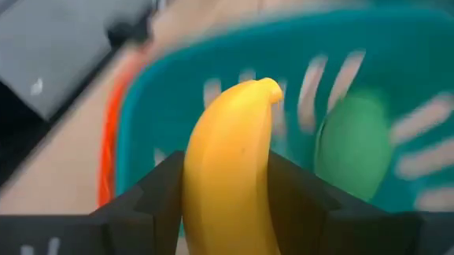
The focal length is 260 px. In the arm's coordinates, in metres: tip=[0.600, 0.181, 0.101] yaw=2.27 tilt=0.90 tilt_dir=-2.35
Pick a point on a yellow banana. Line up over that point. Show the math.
Yellow banana: pixel (227, 168)
Spot straight below the gripper: (224, 158)
Error right in the image ≈ 0.002 m
Error up in the image ≈ -0.011 m
Image right, in the arm's axes = (cos(yaw), sin(yaw)) = (cos(2.27), sin(2.27)) = (-0.644, 0.765)
Image up, in the arm's axes = (-sin(yaw), cos(yaw)) = (-0.765, -0.644)
Move = error right × image right + error up × image up = 0.002 × (-0.644, 0.765) + (-0.011) × (-0.765, -0.644) = (0.007, 0.009) m
Target = tip + move = (0.600, 0.181) + (0.007, 0.009) = (0.607, 0.190) m
Distance to move = √(0.007² + 0.009²) = 0.011 m
Already lined up (within 0.02 m)? 0.011 < 0.02, so yes
